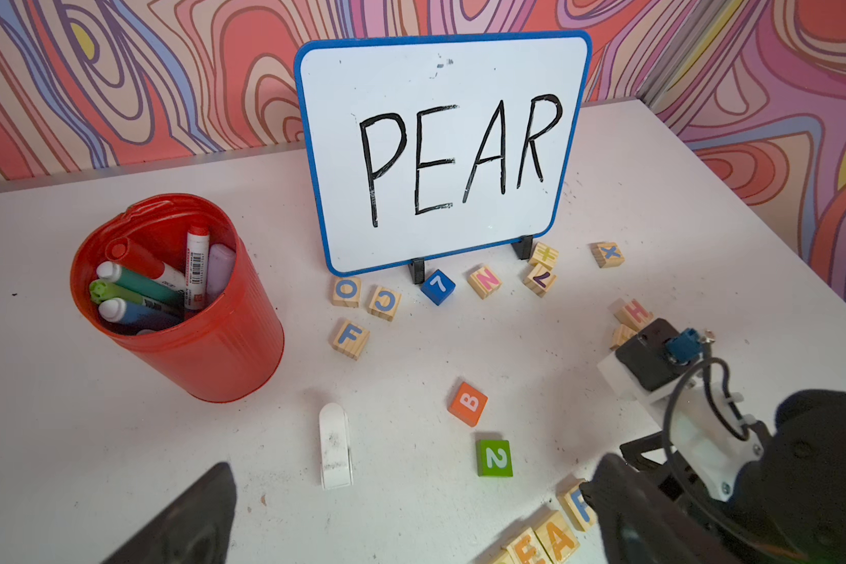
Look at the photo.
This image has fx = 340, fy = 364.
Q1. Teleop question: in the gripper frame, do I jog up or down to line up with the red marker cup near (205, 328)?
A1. Down.

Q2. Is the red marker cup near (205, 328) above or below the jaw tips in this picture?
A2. Above.

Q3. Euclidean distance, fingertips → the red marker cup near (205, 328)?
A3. 0.179 m.

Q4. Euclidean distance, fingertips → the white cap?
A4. 0.217 m.

